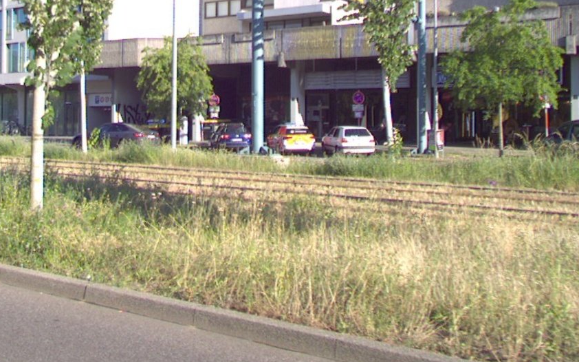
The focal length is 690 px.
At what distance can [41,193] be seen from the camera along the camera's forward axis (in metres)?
8.51

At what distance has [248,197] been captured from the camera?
1123 centimetres

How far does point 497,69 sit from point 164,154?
17220 mm

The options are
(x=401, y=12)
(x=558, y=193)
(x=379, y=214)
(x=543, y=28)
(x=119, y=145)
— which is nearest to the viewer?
(x=379, y=214)

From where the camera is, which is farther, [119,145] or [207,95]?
[207,95]

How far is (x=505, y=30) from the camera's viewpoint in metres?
28.9

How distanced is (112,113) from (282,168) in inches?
1319

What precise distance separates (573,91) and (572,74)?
19.1ft

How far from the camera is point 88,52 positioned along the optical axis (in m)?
21.4

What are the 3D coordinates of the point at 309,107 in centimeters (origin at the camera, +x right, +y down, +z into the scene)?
(131, -499, 4825)

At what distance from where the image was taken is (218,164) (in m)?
17.9

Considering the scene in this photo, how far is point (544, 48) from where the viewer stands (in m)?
29.3

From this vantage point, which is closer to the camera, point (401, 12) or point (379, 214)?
point (379, 214)

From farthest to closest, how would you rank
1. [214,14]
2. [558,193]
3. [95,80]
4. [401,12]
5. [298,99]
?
1. [214,14]
2. [95,80]
3. [298,99]
4. [401,12]
5. [558,193]

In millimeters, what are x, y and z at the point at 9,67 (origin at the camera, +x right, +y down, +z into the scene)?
(-23060, -8914, 53249)

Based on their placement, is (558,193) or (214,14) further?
(214,14)

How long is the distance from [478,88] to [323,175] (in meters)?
17.2

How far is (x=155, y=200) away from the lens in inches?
394

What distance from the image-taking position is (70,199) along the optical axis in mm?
8679

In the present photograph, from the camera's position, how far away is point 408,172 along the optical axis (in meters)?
16.0

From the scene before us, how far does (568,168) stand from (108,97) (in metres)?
41.3

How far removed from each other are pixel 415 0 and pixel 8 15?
145 feet

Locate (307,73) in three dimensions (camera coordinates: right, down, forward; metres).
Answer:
(0.98, -6.20, 41.26)
